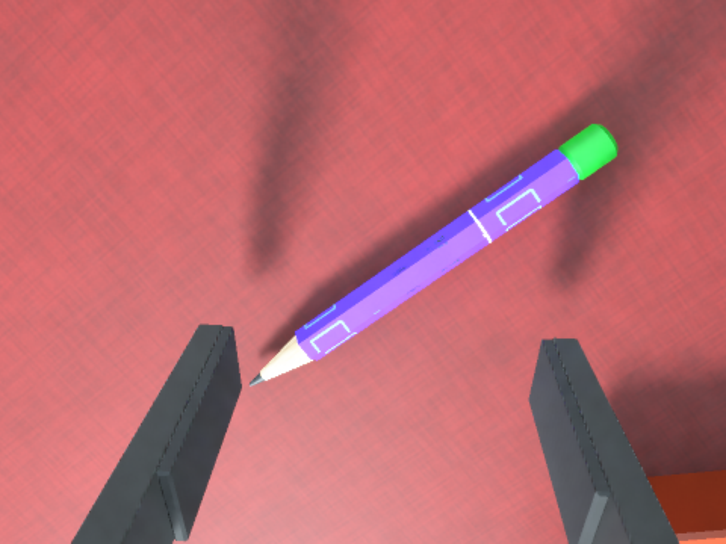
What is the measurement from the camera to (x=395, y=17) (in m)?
0.121

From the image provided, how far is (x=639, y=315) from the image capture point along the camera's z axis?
0.436 ft

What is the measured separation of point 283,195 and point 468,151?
4.4 centimetres

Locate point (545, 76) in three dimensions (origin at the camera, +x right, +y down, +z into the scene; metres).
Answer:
(0.040, -0.043, 0.122)

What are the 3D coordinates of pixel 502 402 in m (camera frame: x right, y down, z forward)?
(0.036, 0.033, 0.140)

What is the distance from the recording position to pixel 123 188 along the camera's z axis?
13.4 centimetres

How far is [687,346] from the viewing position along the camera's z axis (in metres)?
0.134

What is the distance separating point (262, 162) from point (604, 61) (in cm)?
8.0

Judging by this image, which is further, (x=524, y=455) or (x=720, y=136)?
(x=524, y=455)

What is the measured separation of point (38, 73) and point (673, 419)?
17.4 cm

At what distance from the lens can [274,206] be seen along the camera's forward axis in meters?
0.132

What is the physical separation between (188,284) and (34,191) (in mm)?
43

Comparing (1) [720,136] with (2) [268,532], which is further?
(2) [268,532]

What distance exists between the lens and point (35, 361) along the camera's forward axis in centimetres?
14.6

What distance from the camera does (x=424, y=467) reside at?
0.478ft

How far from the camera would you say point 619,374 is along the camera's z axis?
0.448 ft
